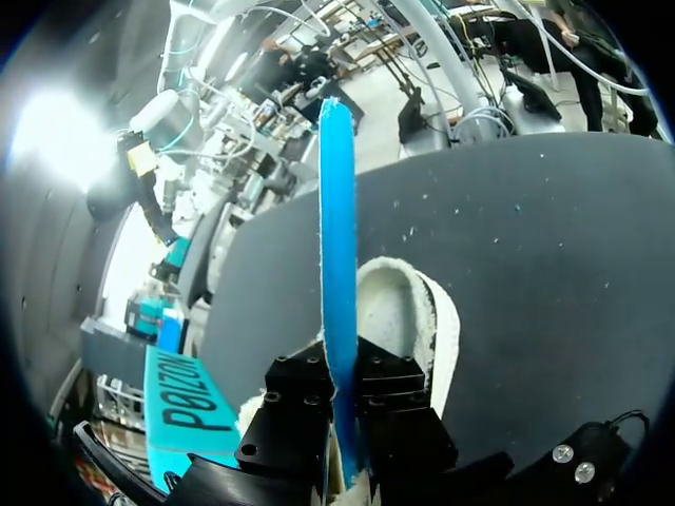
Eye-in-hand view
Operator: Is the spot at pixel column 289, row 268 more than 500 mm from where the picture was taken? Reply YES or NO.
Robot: NO
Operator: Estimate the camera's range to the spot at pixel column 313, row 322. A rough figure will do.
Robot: 231 mm
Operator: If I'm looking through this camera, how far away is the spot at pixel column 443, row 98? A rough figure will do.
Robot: 1188 mm
